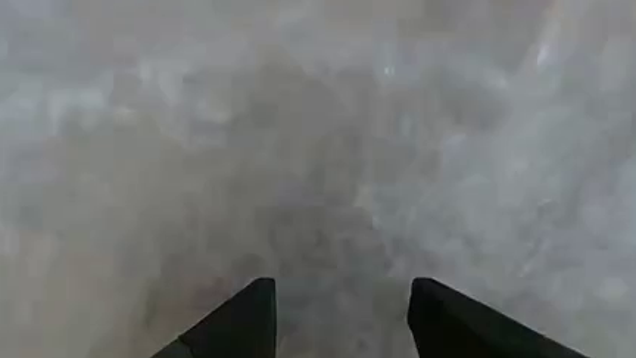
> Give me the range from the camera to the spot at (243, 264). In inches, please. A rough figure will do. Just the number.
4
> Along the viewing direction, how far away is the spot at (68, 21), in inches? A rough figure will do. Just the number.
4
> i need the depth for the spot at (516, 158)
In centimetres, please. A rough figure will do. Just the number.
12
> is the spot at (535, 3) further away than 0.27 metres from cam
no
